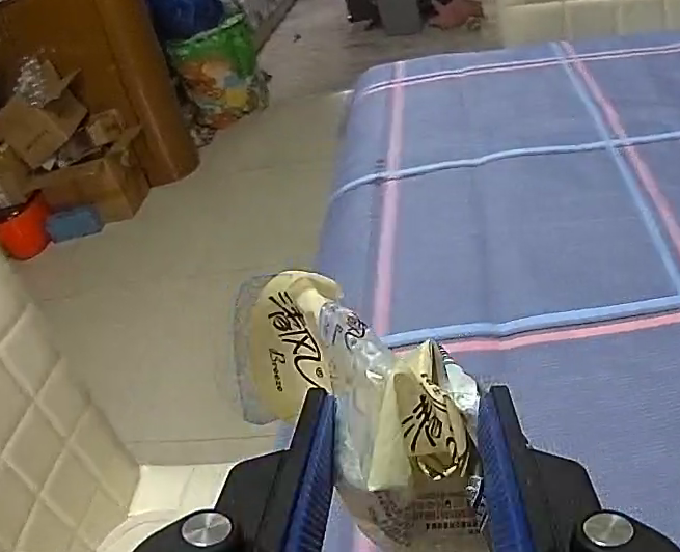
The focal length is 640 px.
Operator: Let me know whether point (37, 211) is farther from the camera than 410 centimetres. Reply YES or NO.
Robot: NO
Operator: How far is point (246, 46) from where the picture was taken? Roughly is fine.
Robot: Approximately 260 centimetres.
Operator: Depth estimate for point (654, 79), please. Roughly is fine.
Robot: Maybe 46 centimetres.
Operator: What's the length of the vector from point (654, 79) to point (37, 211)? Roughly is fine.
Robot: My estimate is 217 centimetres.
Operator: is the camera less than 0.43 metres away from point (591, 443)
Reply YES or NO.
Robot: YES
